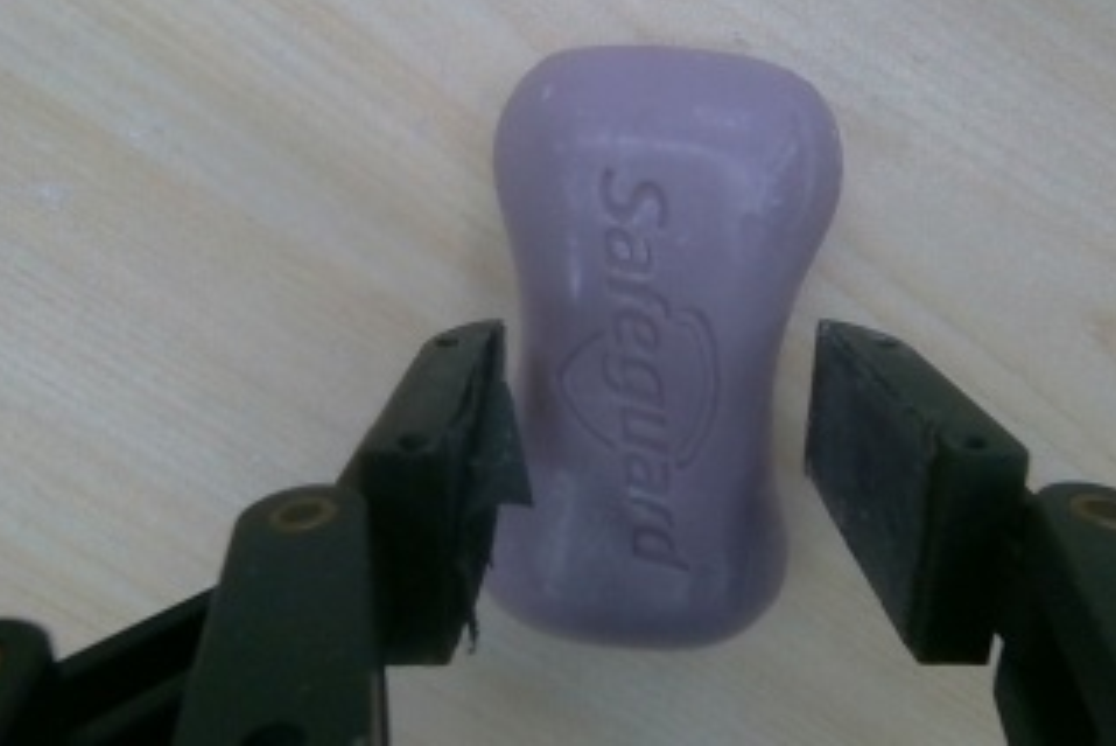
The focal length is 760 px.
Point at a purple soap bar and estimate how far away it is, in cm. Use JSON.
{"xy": [666, 145], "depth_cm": 10.6}
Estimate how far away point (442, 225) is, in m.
0.137
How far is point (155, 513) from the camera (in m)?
0.148
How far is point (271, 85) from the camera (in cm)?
13.4
